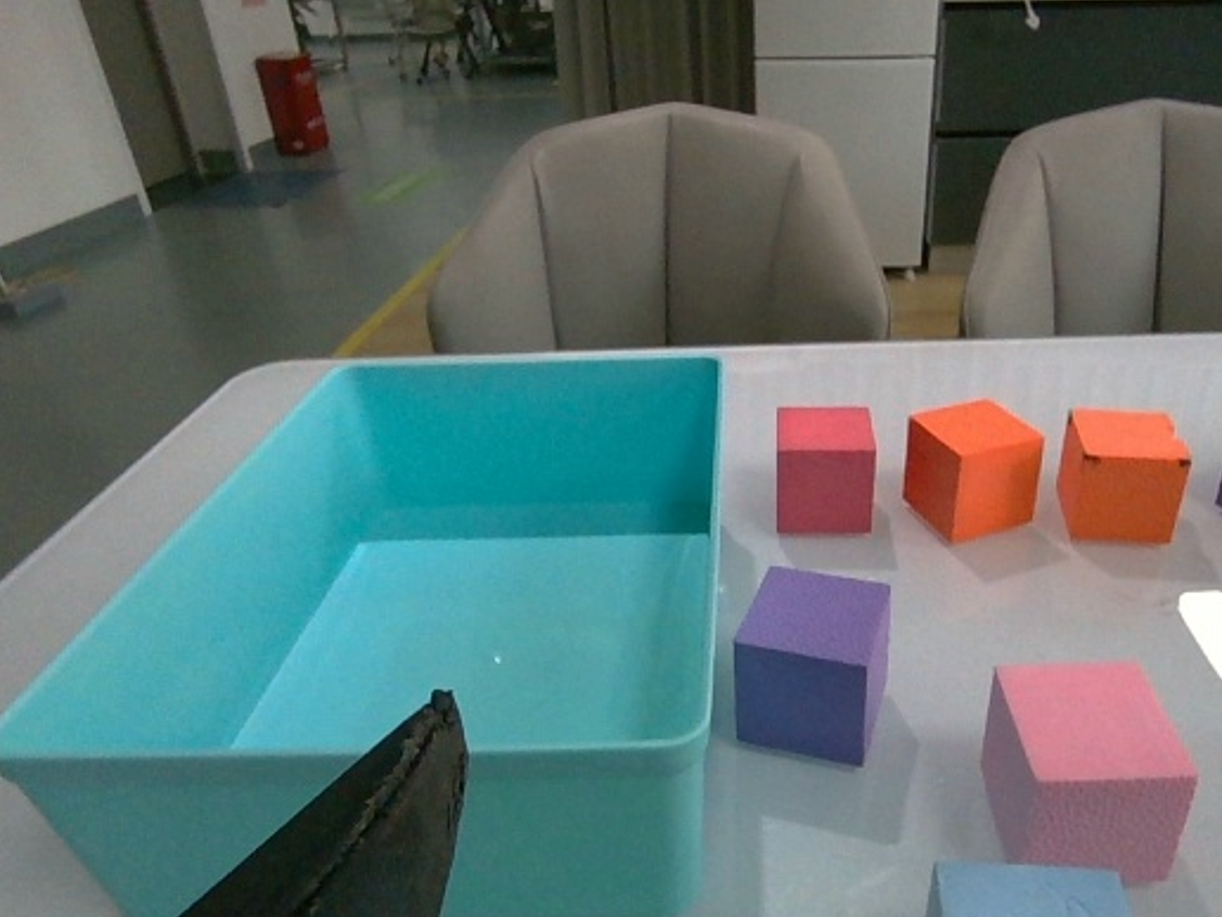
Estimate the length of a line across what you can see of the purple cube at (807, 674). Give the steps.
Real size ≈ 8.1 cm
Endpoints: (795, 752), (824, 575)
Apparent size = √((824 − 795)² + (752 − 575)²) = 179 px
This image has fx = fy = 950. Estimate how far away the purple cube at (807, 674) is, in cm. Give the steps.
Distance = focal length × real size / apparent size = 950 × 8.1 / 179 = 43.0 cm
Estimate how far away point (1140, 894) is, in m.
0.362
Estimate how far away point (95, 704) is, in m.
0.354
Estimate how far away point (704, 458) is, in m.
0.598
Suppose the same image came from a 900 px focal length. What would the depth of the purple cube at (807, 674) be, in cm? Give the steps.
Distance = focal length × real size / apparent size = 900 × 8.1 / 179 = 40.7 cm
